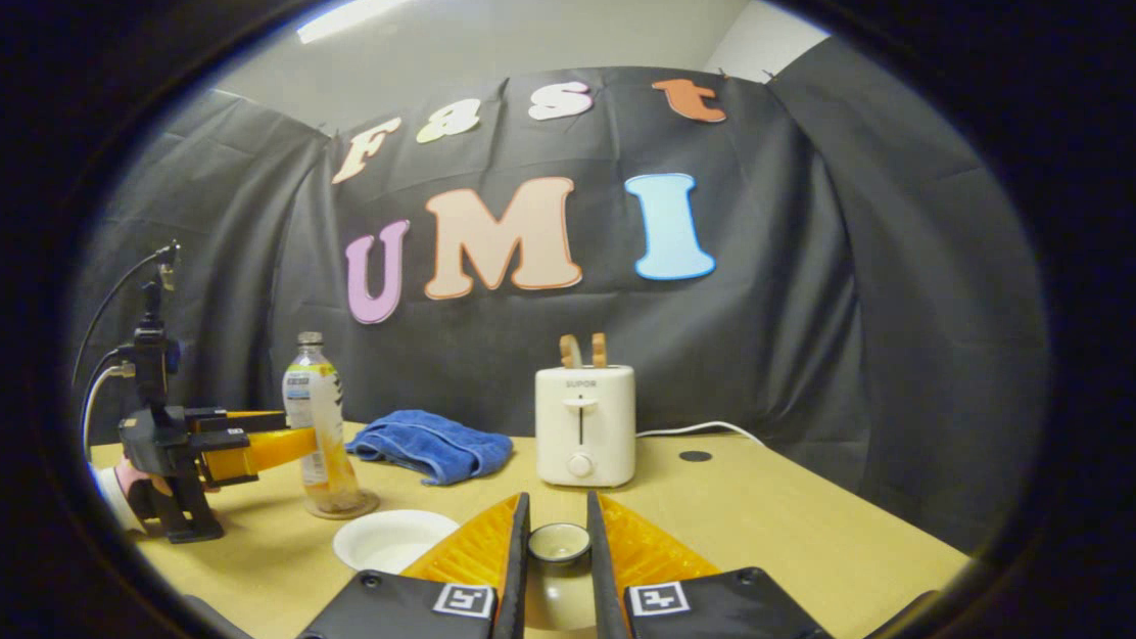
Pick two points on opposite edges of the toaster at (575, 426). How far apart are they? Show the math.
Actual span ≈ 13.0 cm
Edge pixels: (535, 426), (634, 426)
Apparent span = 634 − 535 = 99 px
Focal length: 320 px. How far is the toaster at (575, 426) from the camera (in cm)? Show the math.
Depth = focal length × actual span ÷ apparent span = 320 × 13.0 ÷ 99 = 42.0 cm
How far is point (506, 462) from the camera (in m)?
0.53
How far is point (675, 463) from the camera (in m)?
0.49
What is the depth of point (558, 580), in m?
0.10
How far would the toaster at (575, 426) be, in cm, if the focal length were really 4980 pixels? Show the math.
Depth = focal length × actual span ÷ apparent span = 4980 × 13.0 ÷ 99 = 653.9 cm
